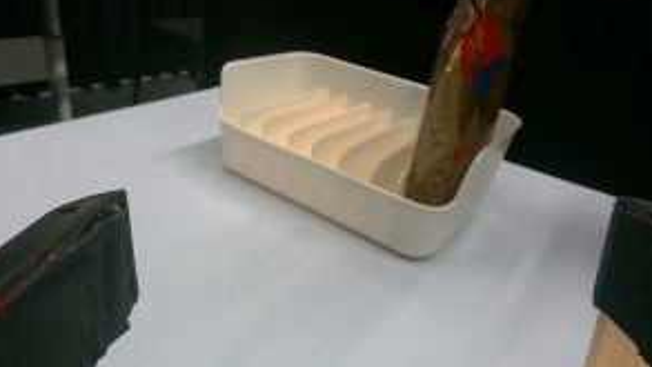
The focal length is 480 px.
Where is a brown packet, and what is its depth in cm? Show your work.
Pixel: (466, 90)
Edge pixels: (431, 82), (502, 102)
Apparent span = √((502 - 431)² + (102 - 82)²) = 74 px
Real span ≈ 5.2 cm
Distance from the camera = focal length · real span / apparent span = 480 · 5.2 / 74 = 33.7 cm
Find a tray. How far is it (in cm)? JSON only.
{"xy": [294, 167], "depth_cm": 38.1}
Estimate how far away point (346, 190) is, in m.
0.358
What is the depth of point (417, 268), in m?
0.351
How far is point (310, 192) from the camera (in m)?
0.384
